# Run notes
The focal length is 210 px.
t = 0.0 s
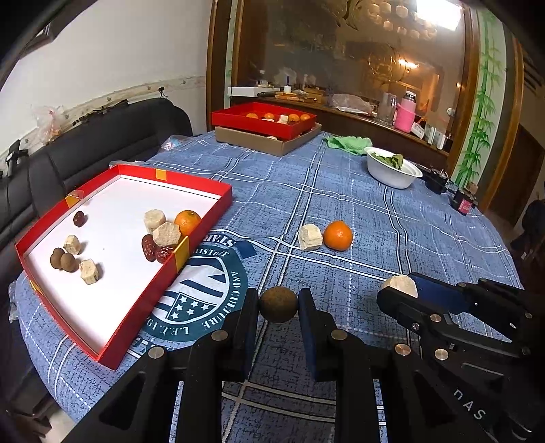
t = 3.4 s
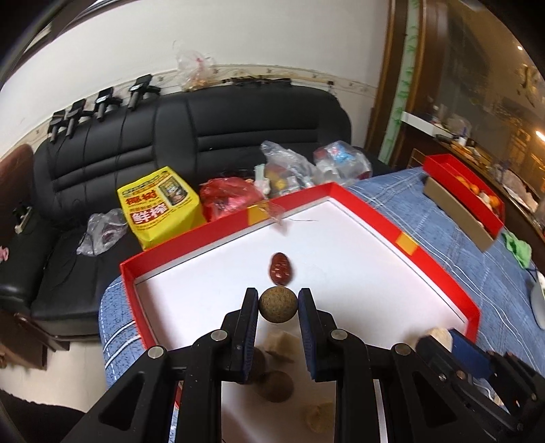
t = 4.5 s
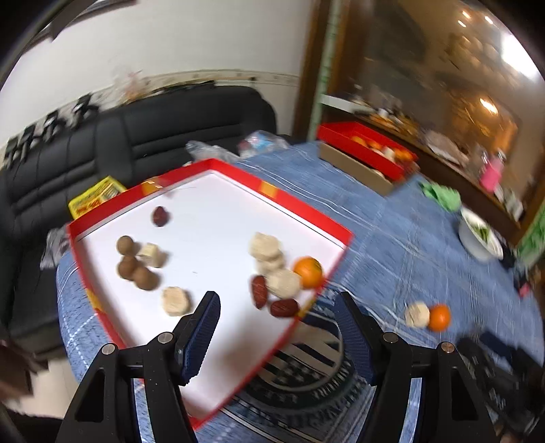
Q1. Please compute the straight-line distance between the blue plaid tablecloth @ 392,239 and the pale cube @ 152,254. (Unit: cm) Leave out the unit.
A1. 32.8

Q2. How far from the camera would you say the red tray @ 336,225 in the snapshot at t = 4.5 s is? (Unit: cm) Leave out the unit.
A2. 26.0

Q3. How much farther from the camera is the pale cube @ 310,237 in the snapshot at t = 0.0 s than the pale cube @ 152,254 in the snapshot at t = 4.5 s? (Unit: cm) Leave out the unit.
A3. 4.6

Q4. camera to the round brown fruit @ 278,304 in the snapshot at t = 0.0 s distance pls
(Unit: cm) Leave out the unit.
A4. 11.3

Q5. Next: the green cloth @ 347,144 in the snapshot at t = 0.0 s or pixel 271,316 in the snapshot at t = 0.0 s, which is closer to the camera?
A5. pixel 271,316 in the snapshot at t = 0.0 s

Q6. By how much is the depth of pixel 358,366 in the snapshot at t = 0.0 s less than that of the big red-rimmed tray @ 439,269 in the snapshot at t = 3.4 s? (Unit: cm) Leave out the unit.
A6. 12.5

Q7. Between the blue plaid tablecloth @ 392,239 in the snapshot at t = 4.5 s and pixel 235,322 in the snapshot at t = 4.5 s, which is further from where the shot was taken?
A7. blue plaid tablecloth @ 392,239 in the snapshot at t = 4.5 s

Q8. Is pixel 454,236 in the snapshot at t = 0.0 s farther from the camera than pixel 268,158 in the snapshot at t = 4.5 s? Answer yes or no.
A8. No

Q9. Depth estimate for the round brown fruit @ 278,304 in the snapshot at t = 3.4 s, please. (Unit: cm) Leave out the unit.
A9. 11.4

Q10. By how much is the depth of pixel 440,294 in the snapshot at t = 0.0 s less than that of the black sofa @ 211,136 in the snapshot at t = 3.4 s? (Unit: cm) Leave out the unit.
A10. 71.6

